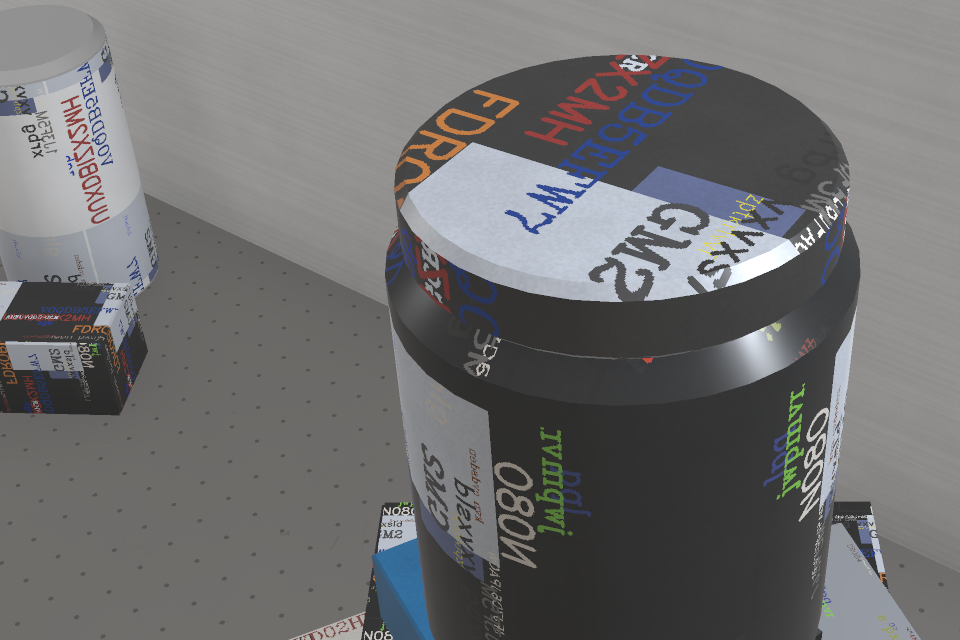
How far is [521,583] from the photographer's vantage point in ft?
0.884

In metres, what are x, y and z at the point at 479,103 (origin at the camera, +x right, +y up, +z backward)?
(0.000, 0.040, -0.275)

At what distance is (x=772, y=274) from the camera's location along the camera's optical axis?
233mm

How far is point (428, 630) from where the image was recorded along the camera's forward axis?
1.215 ft

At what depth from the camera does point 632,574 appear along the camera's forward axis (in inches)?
10.25

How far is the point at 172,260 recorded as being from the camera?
2.250 ft

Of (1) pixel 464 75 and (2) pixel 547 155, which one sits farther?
(1) pixel 464 75

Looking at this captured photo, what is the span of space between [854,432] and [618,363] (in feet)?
0.953

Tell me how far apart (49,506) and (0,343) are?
0.069 metres

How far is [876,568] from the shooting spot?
1.433 feet

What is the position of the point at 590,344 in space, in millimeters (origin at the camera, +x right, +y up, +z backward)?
(17, -4, -234)

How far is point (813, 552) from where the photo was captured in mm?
282

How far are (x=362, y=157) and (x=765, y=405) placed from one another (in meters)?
0.382

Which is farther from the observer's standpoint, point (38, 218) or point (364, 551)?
point (38, 218)

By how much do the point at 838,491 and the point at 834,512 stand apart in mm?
73

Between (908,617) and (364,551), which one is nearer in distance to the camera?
(908,617)

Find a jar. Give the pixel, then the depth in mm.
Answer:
(623, 352), 234 mm

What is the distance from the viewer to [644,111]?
0.269 m
